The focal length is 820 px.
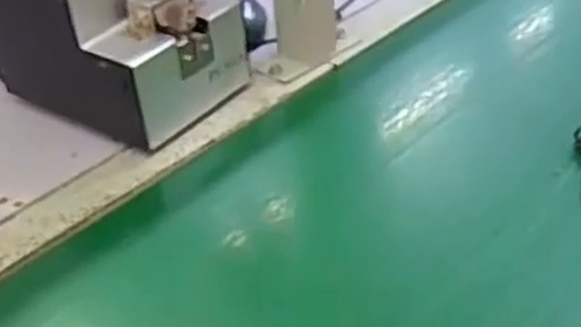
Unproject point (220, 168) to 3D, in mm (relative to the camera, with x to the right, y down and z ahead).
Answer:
(-58, 4, 685)

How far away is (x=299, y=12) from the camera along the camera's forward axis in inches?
27.41

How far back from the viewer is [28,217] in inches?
23.03

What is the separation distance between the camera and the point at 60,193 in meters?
0.602

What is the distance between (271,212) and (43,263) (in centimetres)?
21.5

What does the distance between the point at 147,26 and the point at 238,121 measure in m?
0.105

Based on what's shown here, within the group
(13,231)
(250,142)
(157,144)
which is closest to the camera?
(13,231)

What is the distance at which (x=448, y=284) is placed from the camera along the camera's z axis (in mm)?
762

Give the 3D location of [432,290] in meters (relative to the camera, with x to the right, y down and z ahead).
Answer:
(0.130, 0.117, 0.760)

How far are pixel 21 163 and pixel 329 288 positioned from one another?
0.288 meters

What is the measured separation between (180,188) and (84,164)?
0.078 metres

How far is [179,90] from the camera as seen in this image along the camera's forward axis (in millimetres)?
644

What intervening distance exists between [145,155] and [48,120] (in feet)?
0.346

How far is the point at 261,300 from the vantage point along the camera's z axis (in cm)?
71.0

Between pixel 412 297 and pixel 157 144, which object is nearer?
pixel 157 144

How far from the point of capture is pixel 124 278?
627mm

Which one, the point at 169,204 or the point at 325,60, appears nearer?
the point at 169,204

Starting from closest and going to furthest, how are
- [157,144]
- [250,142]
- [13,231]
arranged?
[13,231]
[157,144]
[250,142]

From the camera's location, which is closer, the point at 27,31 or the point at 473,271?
the point at 27,31

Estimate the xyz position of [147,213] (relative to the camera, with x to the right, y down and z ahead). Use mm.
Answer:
(-112, 39, 635)

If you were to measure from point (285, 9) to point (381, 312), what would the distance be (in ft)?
0.930

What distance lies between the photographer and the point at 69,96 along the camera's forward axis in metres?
0.666

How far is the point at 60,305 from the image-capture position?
58.5 cm
